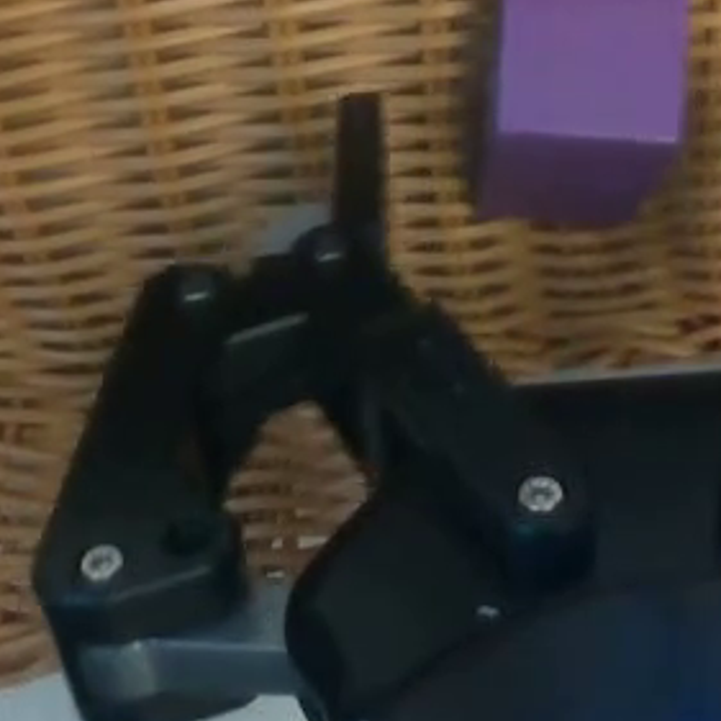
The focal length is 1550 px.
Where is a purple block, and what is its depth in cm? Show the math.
Location: (586, 52)
Endpoints: (489, 55), (689, 65)
Apparent span = √((689 − 489)² + (65 − 55)²) = 200 px
True span ≈ 3.2 cm
Distance from the camera = focal length × true span ÷ apparent span = 1550 × 3.2 ÷ 200 = 24.8 cm
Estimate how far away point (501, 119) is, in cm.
25.5
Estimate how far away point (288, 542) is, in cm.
29.3
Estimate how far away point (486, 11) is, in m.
0.270
